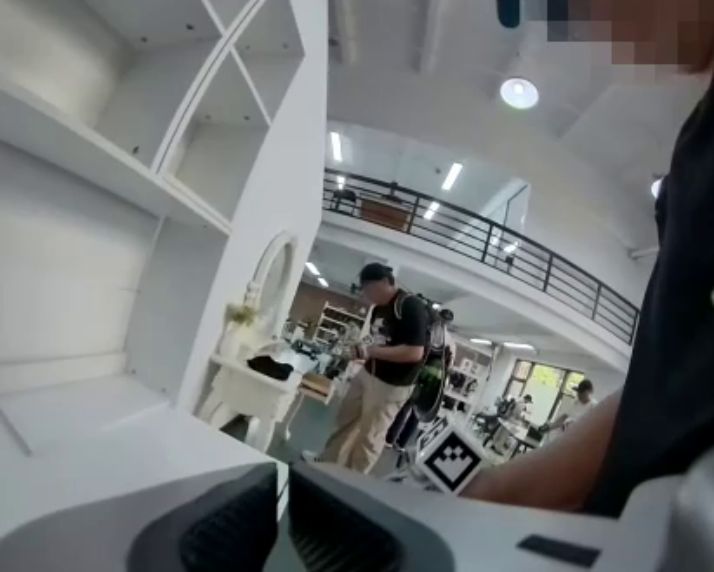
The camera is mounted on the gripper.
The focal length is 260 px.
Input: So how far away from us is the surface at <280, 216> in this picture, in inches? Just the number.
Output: 60.3
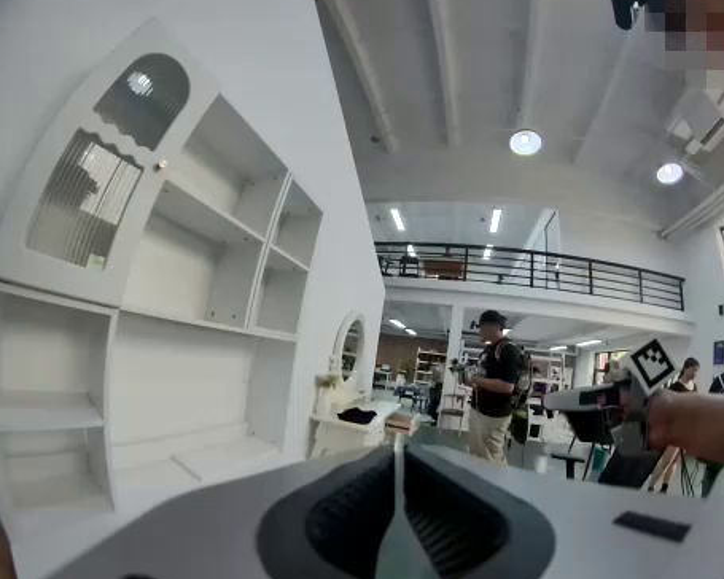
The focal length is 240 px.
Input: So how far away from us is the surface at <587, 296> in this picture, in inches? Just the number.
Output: 135.2
